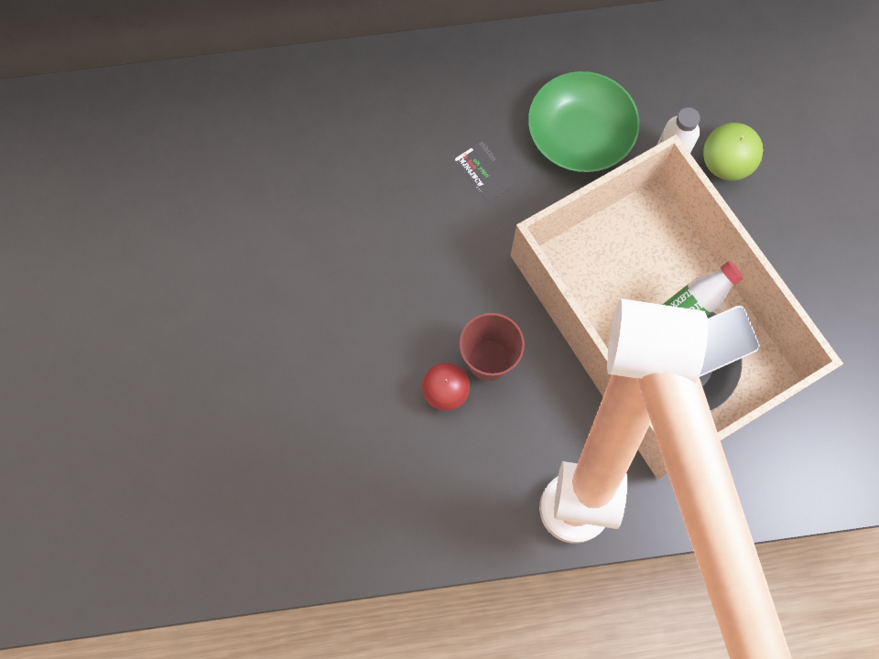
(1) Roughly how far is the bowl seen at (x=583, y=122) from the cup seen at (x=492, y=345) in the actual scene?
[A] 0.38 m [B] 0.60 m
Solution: [A] 0.38 m
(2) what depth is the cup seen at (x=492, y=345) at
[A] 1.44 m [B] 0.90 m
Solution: [A] 1.44 m
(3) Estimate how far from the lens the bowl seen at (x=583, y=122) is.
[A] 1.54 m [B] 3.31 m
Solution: [A] 1.54 m
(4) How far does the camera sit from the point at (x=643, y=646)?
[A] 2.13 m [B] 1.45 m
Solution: [A] 2.13 m
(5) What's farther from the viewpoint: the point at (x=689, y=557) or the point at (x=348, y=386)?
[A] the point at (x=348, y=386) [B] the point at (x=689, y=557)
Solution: [B] the point at (x=689, y=557)
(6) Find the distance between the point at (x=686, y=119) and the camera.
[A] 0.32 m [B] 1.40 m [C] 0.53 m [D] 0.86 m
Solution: [B] 1.40 m
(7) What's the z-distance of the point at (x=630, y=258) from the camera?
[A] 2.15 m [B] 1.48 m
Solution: [B] 1.48 m
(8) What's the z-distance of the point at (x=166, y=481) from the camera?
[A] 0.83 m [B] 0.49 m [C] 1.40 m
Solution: [C] 1.40 m
